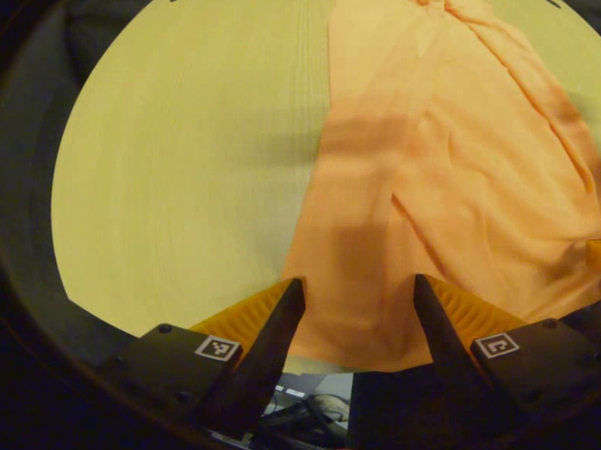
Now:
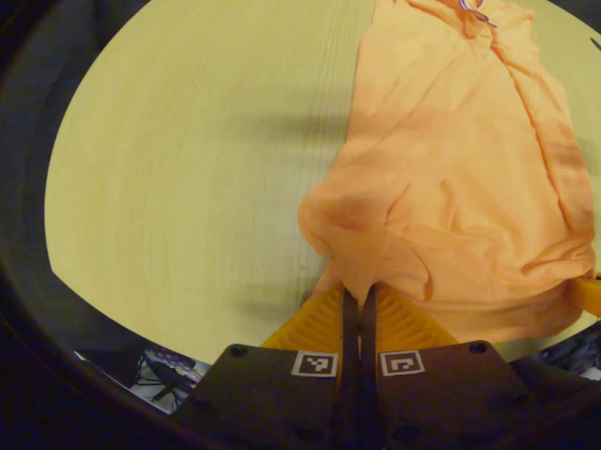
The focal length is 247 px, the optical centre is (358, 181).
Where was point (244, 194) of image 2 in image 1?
[242, 181]
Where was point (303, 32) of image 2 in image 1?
[273, 34]
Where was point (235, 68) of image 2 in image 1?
[216, 74]
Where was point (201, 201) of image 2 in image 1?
[200, 197]
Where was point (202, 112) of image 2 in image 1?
[191, 117]
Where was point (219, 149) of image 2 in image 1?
[211, 145]
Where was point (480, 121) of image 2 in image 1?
[456, 77]
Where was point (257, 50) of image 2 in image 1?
[233, 56]
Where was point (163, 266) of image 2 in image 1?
[170, 273]
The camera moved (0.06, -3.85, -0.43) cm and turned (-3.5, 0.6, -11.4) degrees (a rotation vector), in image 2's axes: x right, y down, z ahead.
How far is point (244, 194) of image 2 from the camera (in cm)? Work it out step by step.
Same point in image 1: (242, 181)
Lens distortion: too large to triangulate
Depth by eye: about 16.9 cm
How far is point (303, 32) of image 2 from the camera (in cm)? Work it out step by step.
Same point in image 1: (273, 34)
Lens distortion: too large to triangulate
Depth by eye: about 21.0 cm
